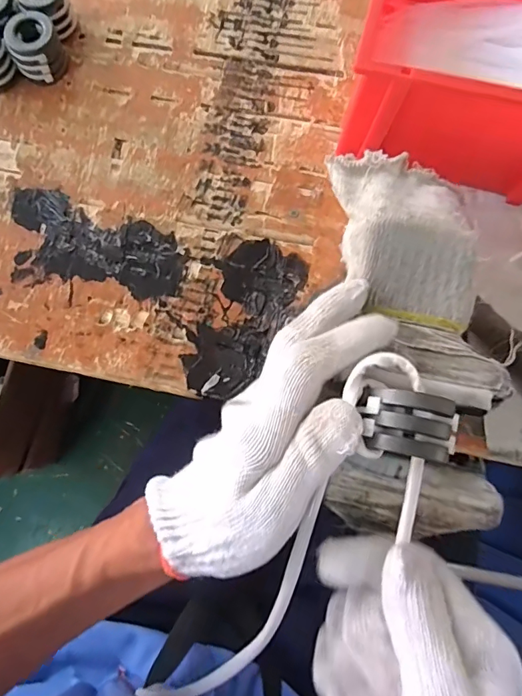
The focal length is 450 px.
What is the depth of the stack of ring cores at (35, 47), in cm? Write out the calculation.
Opposite edges: (16, 13), (54, 82)
Real size ≈ 7.5 cm
Size in the image = √((54 − 16)² + (82 − 13)²) = 79 px
Depth = focal length × real size / size in the image = 450 × 7.5 / 79 = 42.7 cm
